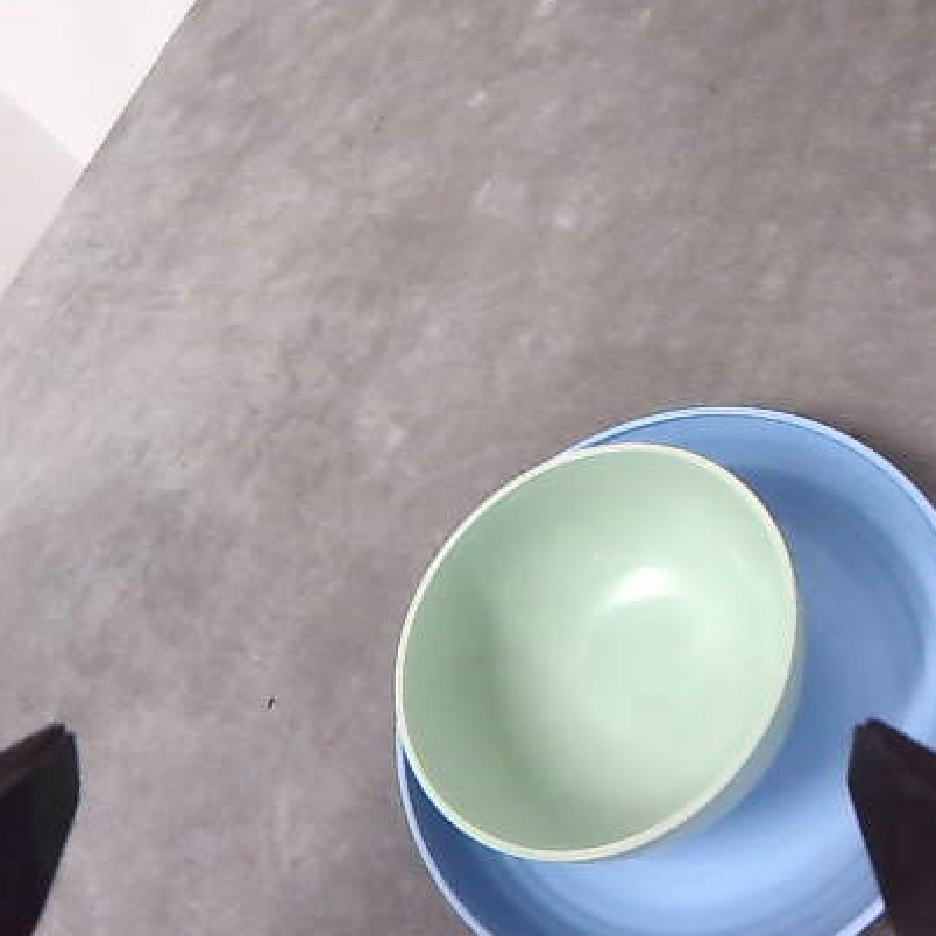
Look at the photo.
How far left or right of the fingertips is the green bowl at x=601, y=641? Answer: It's 5.0 centimeters to the right.
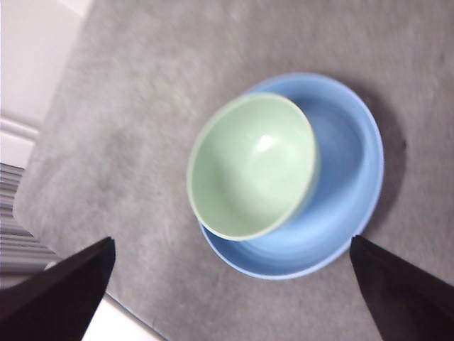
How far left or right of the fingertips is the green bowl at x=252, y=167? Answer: It's 2.1 centimeters to the right.
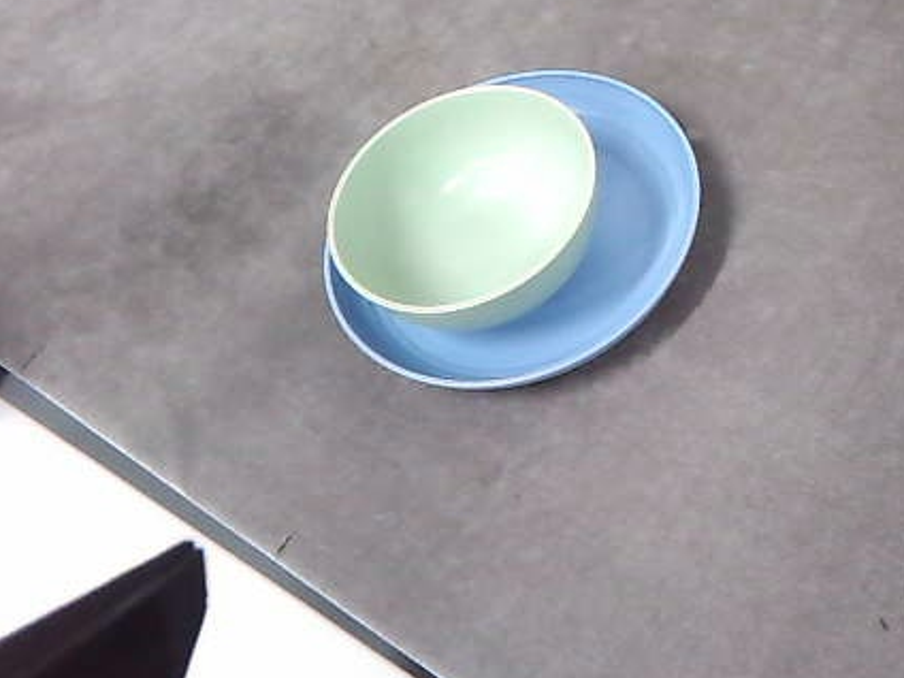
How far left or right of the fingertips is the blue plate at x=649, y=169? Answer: It's 4.7 centimeters to the right.
